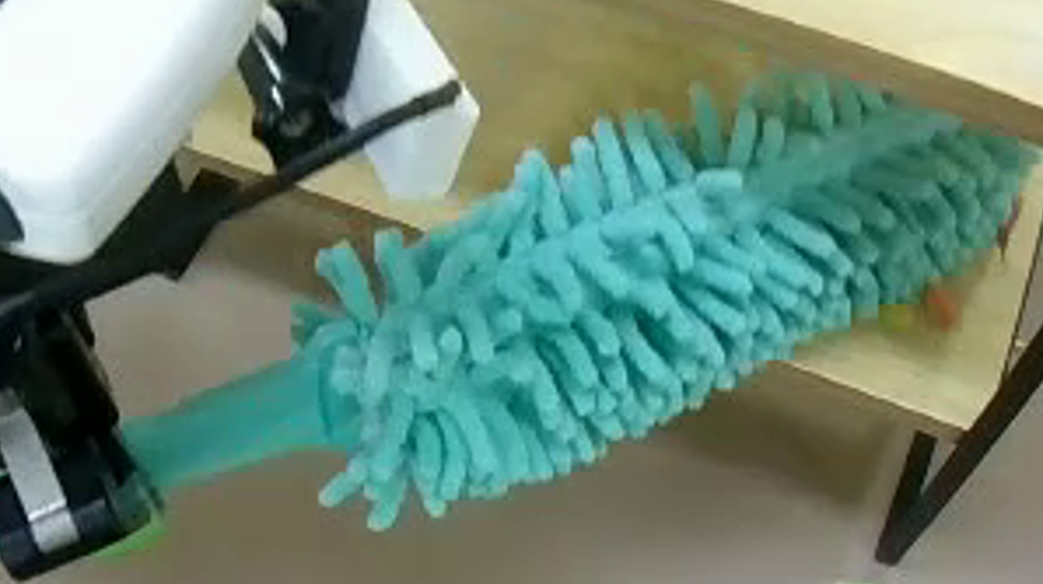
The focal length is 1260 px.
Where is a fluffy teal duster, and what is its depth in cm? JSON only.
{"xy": [684, 267], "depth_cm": 36.7}
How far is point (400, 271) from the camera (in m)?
0.365
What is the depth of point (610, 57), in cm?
50.6
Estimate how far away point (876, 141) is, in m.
0.389
